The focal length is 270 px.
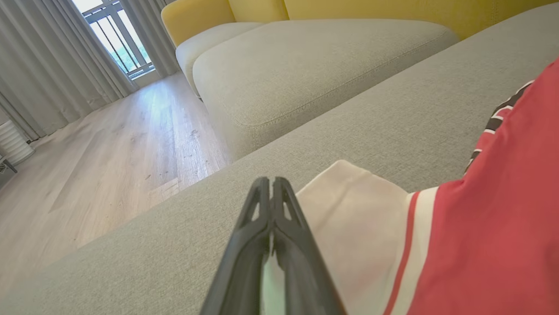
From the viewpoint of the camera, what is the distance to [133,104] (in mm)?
2619

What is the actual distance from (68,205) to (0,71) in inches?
101.11

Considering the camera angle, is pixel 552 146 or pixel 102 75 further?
pixel 102 75

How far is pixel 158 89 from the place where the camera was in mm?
2787

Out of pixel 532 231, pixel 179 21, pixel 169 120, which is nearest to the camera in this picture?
pixel 532 231

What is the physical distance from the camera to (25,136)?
114.00 inches

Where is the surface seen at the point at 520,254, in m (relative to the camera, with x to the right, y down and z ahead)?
(0.125, 0.050, 0.136)

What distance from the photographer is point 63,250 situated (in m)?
0.976

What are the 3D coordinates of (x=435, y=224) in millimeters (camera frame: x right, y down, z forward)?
(97, 42, 168)

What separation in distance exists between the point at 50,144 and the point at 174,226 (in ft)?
10.143

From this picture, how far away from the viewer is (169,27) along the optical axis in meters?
2.353

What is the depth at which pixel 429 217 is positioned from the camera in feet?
0.568

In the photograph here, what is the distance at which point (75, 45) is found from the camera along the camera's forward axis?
9.166 feet

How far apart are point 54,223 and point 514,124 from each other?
5.199 ft

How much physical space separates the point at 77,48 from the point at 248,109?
3299 mm

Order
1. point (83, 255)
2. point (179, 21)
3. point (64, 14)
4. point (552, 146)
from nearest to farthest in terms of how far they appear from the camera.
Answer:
point (552, 146)
point (83, 255)
point (179, 21)
point (64, 14)

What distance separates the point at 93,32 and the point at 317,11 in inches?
111.45

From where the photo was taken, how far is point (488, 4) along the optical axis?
0.573 meters

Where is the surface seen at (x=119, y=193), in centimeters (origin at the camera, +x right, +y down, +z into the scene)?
(-73.9, 16.6, 119.7)

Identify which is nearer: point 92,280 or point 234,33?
point 92,280

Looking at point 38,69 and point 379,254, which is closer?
point 379,254

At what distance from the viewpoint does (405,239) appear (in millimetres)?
168

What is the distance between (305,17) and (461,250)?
4.435 ft
